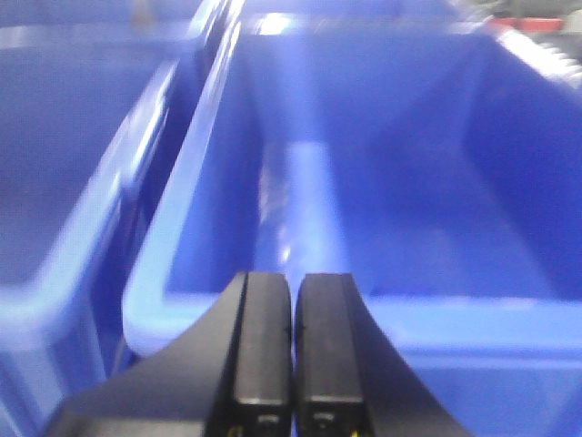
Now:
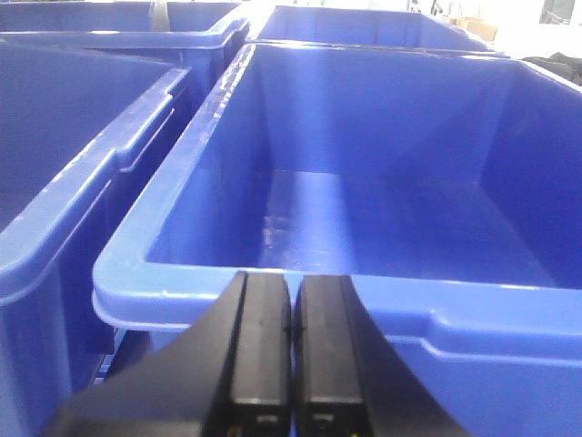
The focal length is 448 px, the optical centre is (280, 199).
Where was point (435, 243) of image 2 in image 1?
[418, 212]
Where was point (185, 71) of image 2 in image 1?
[174, 64]
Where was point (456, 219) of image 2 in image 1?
[438, 186]
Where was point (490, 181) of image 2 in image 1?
[471, 146]
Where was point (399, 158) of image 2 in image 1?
[385, 127]
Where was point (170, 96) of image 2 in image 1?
[163, 100]
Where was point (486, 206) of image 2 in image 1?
[467, 170]
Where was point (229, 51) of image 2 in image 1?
[213, 36]
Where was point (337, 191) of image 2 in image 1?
[327, 163]
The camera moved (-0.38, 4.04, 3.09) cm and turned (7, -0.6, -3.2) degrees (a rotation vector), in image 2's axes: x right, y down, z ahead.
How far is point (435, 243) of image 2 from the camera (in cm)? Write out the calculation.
In image 1: (418, 212)
Lens distortion: small
Corrected for the turn = (418, 212) rotated by (-7, 0.6, 3.2) degrees = (422, 275)
Disparity in y = 275 - 243 = 32 px
Pixels from centre = 275 - 199 = 76 px
Depth = (focal length * move down - pixels from centre * move ahead) / disparity = (448 * 4.04 - 76 * 3.09) / 32 = (1809.92 - 234.84) / 32 = 1575.08 / 32 = 49.2 cm
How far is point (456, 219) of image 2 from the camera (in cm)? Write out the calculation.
In image 1: (438, 186)
Lens distortion: small
Corrected for the turn = (438, 186) rotated by (-7, 0.6, 3.2) degrees = (443, 250)
Disparity in y = 250 - 219 = 31 px
Pixels from centre = 250 - 199 = 51 px
Depth = (focal length * move down - pixels from centre * move ahead) / disparity = (448 * 4.04 - 51 * 3.09) / 31 = (1809.92 - 157.59) / 31 = 1652.33 / 31 = 53.3 cm
